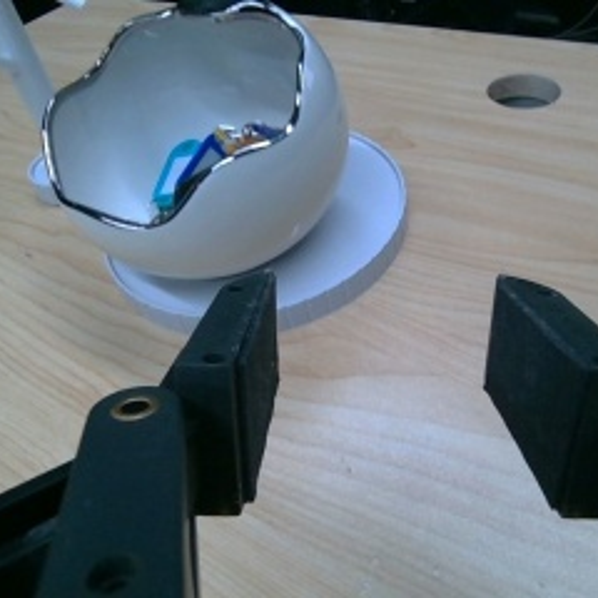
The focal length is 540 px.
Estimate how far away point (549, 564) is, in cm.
17.7
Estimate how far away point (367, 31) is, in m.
0.477
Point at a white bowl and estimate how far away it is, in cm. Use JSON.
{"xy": [193, 73], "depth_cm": 28.9}
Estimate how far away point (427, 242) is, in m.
0.287
